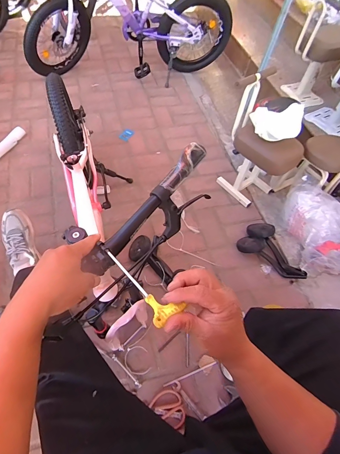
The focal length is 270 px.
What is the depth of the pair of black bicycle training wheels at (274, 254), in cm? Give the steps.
Edge pixels: (240, 238), (306, 278)
Physical span ≈ 31.6 cm
Apparent span = √((306 - 240)² + (278 - 238)²) = 77 px
Distance = focal length × physical span / apparent span = 270 × 31.6 / 77 = 110.8 cm
